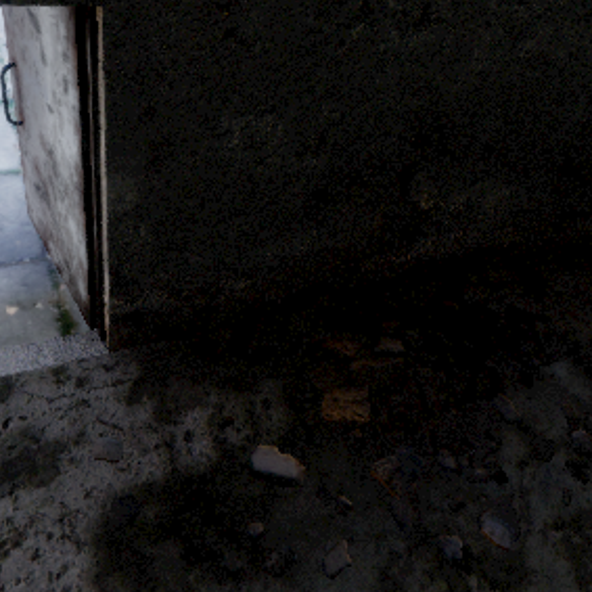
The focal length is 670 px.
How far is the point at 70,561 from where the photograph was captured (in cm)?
337

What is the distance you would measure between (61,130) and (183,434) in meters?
1.78

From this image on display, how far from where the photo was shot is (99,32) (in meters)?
2.75

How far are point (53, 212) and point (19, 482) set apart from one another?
159 centimetres

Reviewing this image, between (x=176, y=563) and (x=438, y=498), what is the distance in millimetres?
1483

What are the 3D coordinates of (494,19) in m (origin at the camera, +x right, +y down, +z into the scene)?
(1.07, -1.48, 3.42)

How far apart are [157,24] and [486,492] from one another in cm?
310

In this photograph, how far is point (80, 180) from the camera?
3480mm

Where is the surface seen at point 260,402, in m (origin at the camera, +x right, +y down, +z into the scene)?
(-0.20, 0.63, 4.14)

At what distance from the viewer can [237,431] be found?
3.98m

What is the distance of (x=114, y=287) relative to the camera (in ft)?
12.5

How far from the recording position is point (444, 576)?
11.8 ft

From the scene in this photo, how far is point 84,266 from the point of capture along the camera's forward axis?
155 inches

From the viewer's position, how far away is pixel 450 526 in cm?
380

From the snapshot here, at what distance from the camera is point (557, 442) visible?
169 inches

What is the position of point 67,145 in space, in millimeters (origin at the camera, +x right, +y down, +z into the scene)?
(-1161, -788, 3478)
